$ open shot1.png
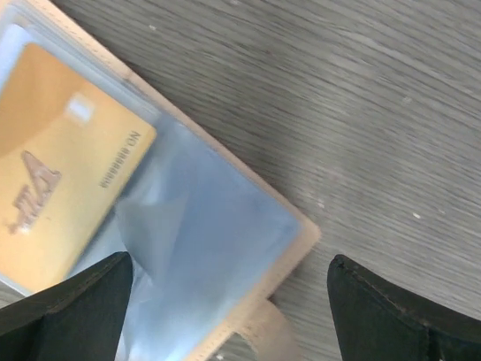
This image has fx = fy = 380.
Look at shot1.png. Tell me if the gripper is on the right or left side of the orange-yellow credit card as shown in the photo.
right

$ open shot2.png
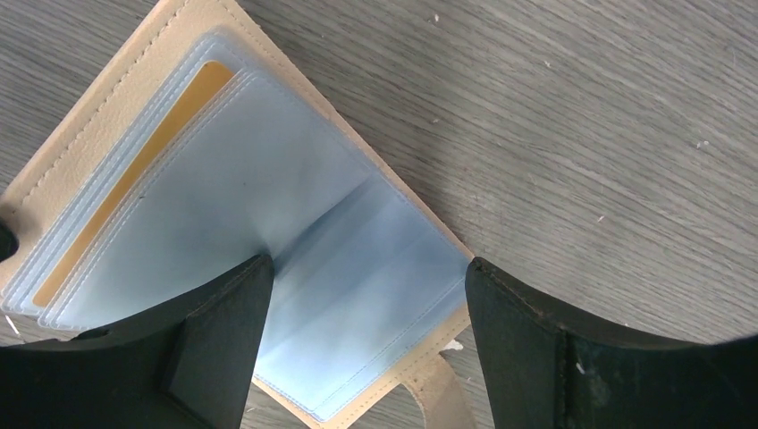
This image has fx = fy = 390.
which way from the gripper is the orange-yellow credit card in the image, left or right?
left

